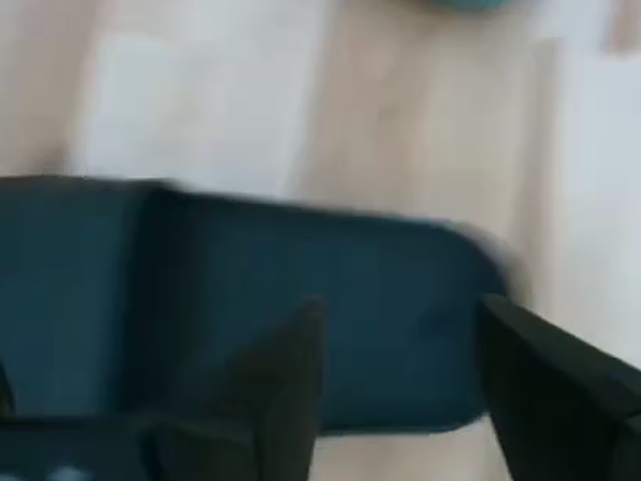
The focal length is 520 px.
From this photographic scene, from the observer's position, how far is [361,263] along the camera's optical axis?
0.614 feet

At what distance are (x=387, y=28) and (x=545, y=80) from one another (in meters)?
0.075

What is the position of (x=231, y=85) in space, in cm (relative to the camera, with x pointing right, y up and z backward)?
(-3.7, 6.5, -22.1)

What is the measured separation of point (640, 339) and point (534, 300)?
0.167 feet

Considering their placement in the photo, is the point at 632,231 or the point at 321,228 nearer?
the point at 321,228

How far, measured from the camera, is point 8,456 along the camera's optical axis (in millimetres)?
36

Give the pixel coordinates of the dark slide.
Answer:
(161,305)

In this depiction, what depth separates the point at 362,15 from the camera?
22.3 cm

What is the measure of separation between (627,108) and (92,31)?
0.236m

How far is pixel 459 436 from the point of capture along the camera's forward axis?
0.214 meters

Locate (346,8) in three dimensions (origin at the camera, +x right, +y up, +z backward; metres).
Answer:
(0.012, 0.101, -0.223)

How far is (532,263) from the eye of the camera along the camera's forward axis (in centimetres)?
21.9

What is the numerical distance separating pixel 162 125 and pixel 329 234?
8.8cm

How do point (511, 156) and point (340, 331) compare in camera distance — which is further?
point (511, 156)

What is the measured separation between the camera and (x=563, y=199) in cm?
22.1

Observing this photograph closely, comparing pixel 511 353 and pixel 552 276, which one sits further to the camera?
pixel 552 276

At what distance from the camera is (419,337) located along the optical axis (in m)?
0.186

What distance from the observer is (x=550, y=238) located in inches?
8.66
